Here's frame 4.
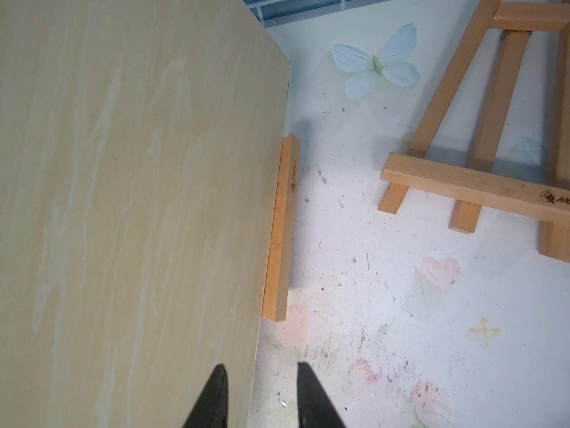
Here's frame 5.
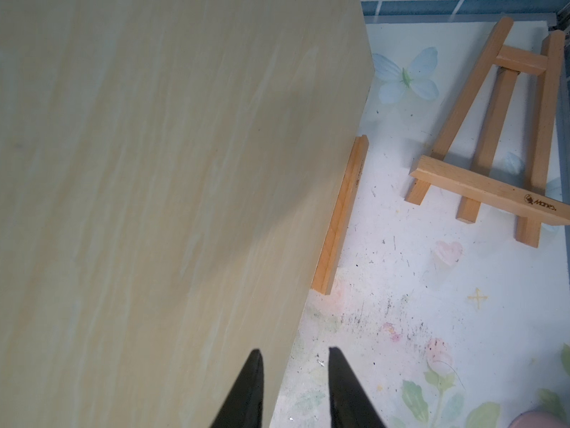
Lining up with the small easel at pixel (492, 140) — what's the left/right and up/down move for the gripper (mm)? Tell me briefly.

285 millimeters right and 32 millimeters up, roughly.

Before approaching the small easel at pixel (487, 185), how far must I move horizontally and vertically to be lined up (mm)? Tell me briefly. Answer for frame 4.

Approximately 220 millimeters right and 18 millimeters up.

